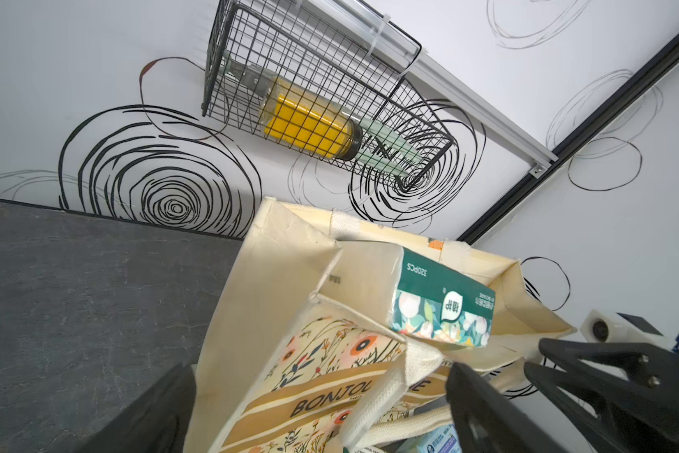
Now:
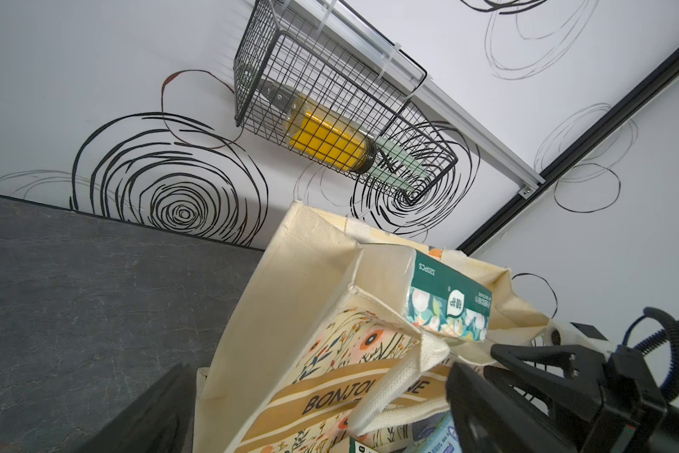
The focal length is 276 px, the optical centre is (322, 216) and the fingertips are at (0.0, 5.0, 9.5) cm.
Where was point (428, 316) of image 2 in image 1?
[419, 322]
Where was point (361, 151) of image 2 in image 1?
[344, 136]
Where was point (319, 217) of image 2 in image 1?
[294, 215]
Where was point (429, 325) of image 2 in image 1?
[420, 332]
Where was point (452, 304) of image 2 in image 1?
[448, 307]
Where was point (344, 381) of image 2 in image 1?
[335, 385]
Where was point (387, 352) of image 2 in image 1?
[383, 356]
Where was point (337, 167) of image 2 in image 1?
[320, 154]
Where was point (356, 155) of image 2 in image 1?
[339, 141]
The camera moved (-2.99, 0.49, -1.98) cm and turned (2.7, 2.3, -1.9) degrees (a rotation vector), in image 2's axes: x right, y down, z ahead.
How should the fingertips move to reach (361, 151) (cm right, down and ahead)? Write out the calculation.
Match in image 1: (344, 136)
Lens distortion: small
With the camera's turn undone = (344, 136) rotated by (-2.7, -2.3, 1.9) degrees = (335, 151)
Shift in x = 335 - 361 = -26 px
Pixels from centre = 335 - 322 = 13 px
Depth = (focal length * move right - pixels from centre * move ahead) / shift = (276 * (-2.99) - 13 * (-1.98)) / (-26) = (-825.24 - (-25.74)) / (-26) = -799.5 / (-26) = 30.8 cm
Right of the camera: about 4.3 cm
Down from the camera: about -6.8 cm
From the fingertips = (right, down, depth) - fingertips = (4.3, -6.8, 30.8) - (0.0, 5.0, 9.5) = (4.3, -11.8, 21.3) cm
Between the fingers? no
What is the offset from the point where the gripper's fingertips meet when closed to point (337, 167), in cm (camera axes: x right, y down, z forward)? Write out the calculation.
Match in image 1: (320, 154)
Lens distortion: small
With the camera's turn undone = (320, 154) rotated by (-2.7, -2.3, 1.9) degrees = (311, 167)
Shift in x = 311 - 337 = -26 px
Pixels from centre = 311 - 322 = -11 px
Depth = (focal length * move right - pixels from centre * move ahead) / shift = (276 * (-2.99) - (-11) * (-1.98)) / (-26) = (-825.24 - 21.78) / (-26) = -847.02 / (-26) = 32.6 cm
Right of the camera: about 1.8 cm
Down from the camera: about -5.5 cm
From the fingertips = (right, down, depth) - fingertips = (1.8, -5.5, 32.6) - (0.0, 5.0, 9.5) = (1.8, -10.5, 23.1) cm
Between the fingers? no
